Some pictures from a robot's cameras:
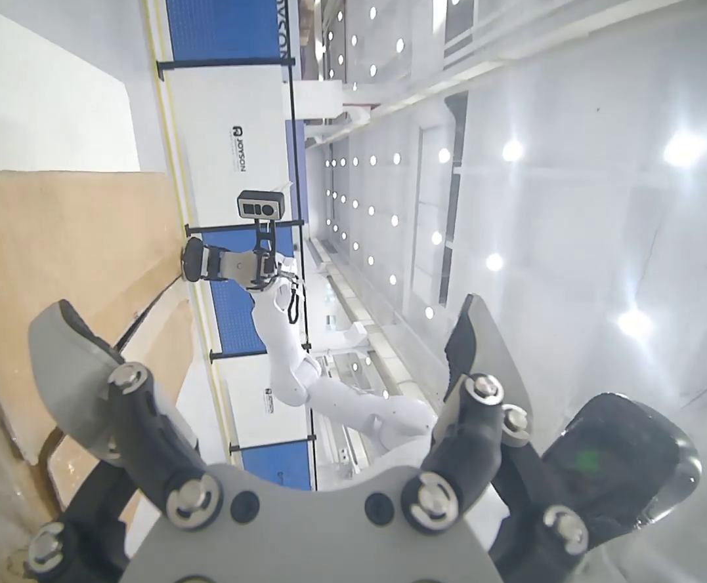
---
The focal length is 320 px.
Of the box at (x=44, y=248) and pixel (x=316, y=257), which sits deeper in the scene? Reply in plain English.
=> Probably pixel (x=316, y=257).
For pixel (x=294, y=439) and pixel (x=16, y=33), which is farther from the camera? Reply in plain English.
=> The more distant is pixel (x=294, y=439).
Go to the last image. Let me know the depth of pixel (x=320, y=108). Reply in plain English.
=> The depth is 5.46 meters.
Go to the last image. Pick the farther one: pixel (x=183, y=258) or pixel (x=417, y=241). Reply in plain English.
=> Pixel (x=417, y=241) is farther.
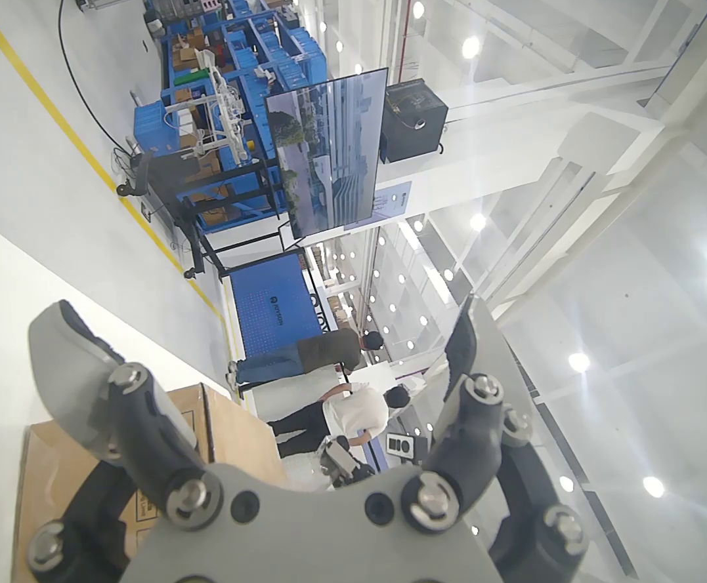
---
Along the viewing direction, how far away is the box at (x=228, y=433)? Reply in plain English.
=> That's 0.28 meters.
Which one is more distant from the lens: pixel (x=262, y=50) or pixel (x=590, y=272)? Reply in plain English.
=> Pixel (x=590, y=272), it's more distant.
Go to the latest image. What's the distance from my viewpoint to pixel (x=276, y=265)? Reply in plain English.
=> About 3.94 meters.
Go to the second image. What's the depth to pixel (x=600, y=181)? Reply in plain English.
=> 4.05 meters.
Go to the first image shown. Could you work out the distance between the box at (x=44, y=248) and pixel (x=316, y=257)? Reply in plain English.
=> ~7.88 meters
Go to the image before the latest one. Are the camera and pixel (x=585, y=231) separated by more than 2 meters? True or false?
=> True.
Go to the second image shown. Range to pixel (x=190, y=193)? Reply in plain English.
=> Estimated at 2.47 meters.
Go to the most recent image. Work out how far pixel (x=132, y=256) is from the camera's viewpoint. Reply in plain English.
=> I'd say 1.71 meters.
